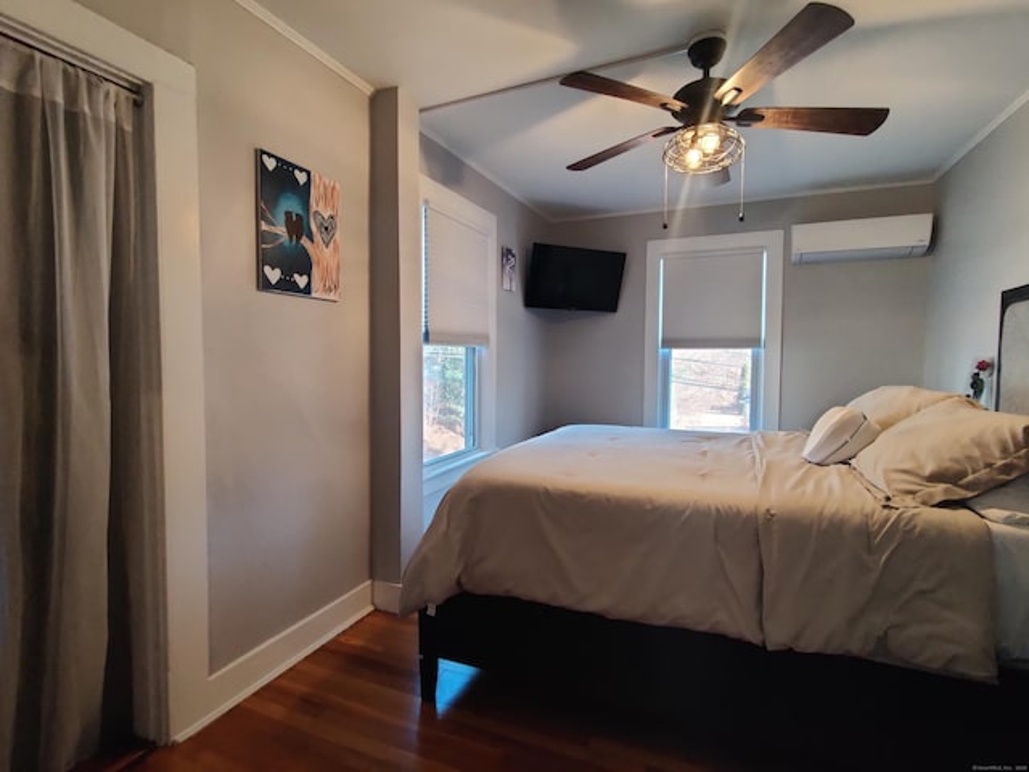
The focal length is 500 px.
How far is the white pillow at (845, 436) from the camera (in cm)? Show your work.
Edges: (806, 461), (864, 413)
Physical size ≈ 29.3 cm
Apparent size = √((864 − 806)² + (461 − 413)²) = 75 px
Depth = focal length × physical size ÷ apparent size = 500 × 29.3 ÷ 75 = 195.3 cm
